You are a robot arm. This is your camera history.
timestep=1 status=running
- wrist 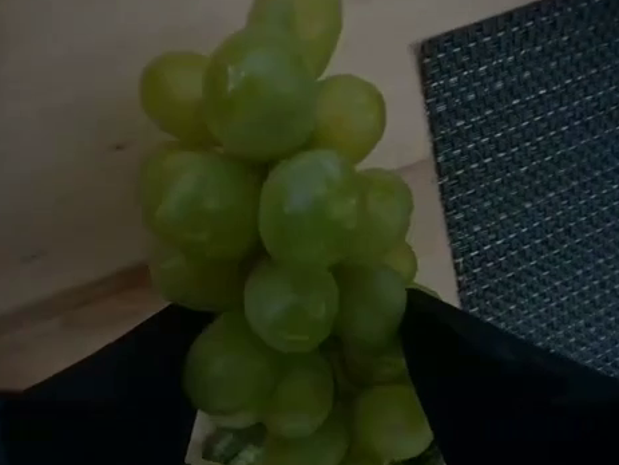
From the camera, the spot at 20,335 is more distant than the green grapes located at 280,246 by 3 cm.
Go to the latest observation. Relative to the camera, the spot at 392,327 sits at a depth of 9 cm.
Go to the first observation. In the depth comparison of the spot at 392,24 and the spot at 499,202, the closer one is the spot at 392,24.
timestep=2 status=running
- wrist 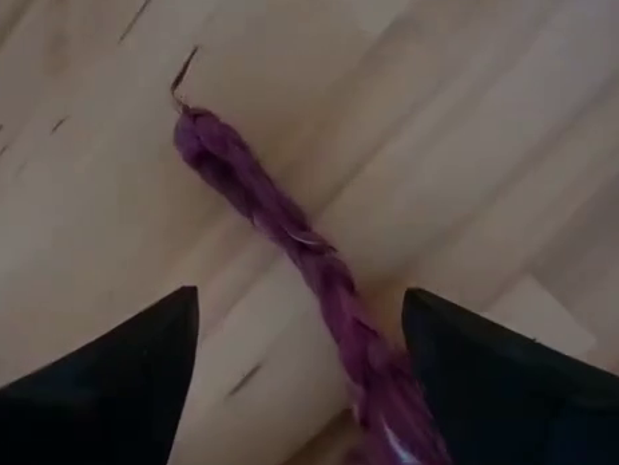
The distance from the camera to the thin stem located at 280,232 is 14 cm.
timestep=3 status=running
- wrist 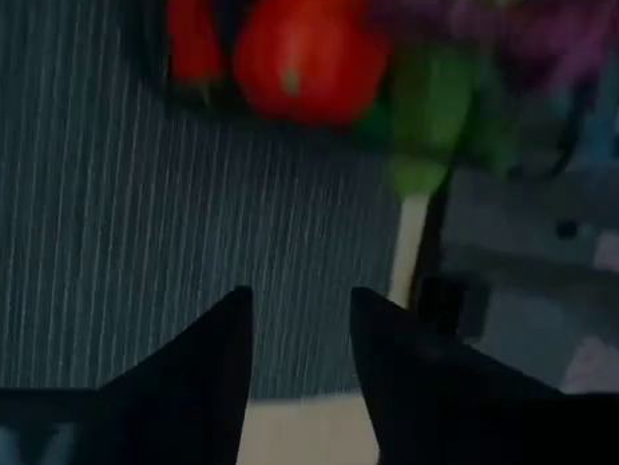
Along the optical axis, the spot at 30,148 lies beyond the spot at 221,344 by 15 cm.
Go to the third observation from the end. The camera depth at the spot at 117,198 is 10 cm.
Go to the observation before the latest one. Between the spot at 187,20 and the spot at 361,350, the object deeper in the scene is the spot at 361,350.
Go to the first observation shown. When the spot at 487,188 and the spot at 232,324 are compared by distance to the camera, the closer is the spot at 232,324.
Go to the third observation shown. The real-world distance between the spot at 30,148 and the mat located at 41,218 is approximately 4 cm.
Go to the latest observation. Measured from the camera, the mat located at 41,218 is 22 cm away.
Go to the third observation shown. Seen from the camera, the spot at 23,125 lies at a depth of 21 cm.
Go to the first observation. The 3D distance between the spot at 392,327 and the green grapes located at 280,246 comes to 3 cm.
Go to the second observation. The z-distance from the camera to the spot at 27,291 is 14 cm.
